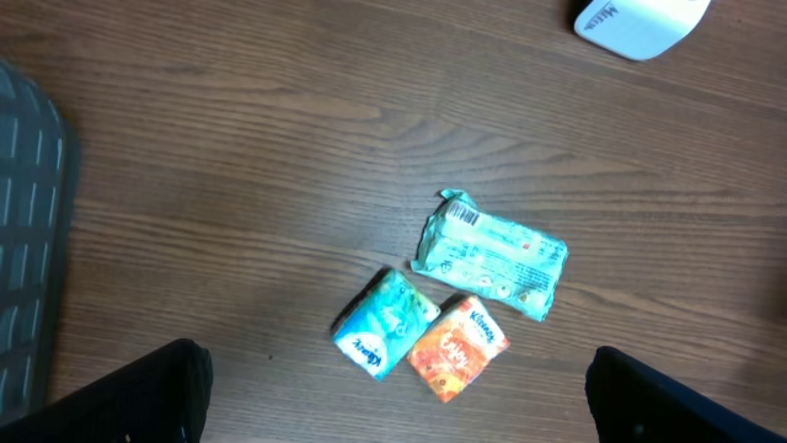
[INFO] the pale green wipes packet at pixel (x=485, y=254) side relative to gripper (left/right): right
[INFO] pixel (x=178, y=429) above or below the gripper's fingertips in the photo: below
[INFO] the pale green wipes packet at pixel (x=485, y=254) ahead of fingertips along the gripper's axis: 21.4 cm
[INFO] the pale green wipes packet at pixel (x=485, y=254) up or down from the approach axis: down
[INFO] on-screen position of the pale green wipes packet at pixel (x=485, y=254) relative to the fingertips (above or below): above
